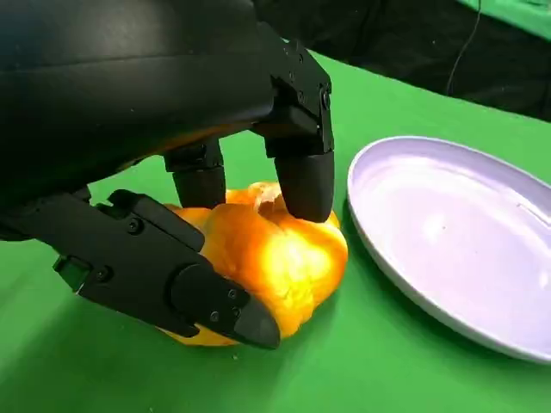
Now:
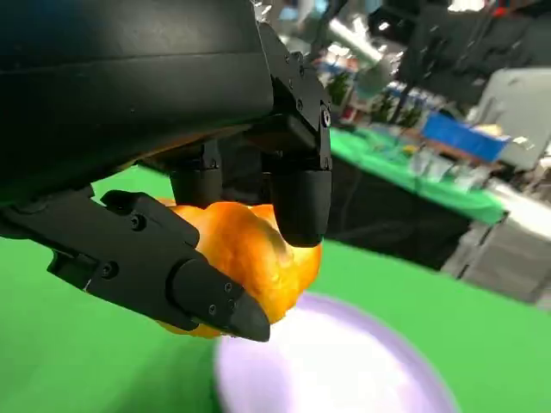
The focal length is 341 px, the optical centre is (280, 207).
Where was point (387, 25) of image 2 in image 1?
out of view
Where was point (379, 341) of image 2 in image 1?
[525, 193]
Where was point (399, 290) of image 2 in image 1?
[537, 148]
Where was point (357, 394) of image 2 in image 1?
[502, 244]
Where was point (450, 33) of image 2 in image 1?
out of view
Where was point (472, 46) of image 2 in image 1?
out of view
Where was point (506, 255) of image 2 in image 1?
out of view
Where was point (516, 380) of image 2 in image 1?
out of view
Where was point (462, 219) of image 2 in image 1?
out of view
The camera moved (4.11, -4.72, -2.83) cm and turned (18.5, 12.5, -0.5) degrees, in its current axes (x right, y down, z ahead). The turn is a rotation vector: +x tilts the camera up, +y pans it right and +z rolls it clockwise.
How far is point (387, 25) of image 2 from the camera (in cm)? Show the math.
Match in image 1: out of view, so can't triangulate
Depth ≈ 524.2 cm
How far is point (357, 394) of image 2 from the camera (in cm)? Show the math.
Match in image 1: (502, 244)
Lens distortion: small
With the camera's turn undone = (502, 244) rotated by (-18.5, -12.5, 0.5) degrees = (421, 355)
Disparity in x = 421 - 357 = 64 px
Pixels from centre = 421 - 280 = 141 px
Depth = (focal length · move right - pixels from centre · move ahead) / disparity = (341 · 4.11 - 141 · (-2.83)) / 64 = (1401.51 - (-399.03)) / 64 = 1800.54 / 64 = 28.1 cm
